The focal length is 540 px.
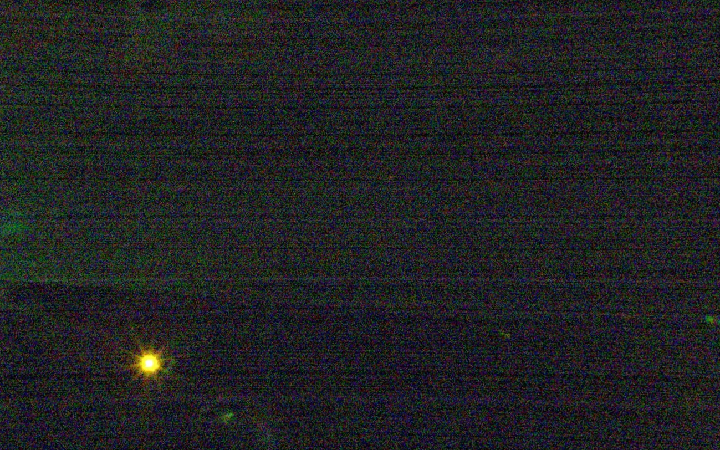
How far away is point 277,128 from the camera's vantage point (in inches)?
83.3

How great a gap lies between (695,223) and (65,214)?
264cm

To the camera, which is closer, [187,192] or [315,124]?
[315,124]

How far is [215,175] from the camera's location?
206 cm

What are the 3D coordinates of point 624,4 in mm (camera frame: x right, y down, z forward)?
(731, -591, 1593)

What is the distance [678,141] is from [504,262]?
1.82ft

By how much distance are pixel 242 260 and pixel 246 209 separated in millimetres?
197

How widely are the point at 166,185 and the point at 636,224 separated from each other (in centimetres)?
181

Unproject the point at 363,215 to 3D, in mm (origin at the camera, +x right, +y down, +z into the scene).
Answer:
(10, -34, 1945)

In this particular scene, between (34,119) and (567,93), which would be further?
(34,119)

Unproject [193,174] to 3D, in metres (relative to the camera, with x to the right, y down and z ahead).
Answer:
(-0.69, -0.20, 2.18)

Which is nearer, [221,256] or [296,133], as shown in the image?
[296,133]

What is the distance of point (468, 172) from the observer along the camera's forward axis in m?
1.77

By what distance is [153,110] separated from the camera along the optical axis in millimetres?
2403

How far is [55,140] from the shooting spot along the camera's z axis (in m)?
2.71

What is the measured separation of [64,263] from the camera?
264 cm

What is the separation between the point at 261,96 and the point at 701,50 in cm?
142

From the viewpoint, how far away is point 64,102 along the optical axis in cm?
266

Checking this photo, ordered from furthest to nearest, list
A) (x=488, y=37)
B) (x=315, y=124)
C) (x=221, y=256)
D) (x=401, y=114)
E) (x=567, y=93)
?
1. (x=221, y=256)
2. (x=315, y=124)
3. (x=401, y=114)
4. (x=488, y=37)
5. (x=567, y=93)

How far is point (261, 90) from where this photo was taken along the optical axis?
213 centimetres

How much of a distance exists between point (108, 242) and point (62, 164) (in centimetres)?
54

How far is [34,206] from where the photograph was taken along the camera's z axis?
9.14 feet

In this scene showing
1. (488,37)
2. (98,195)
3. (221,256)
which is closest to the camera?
(488,37)
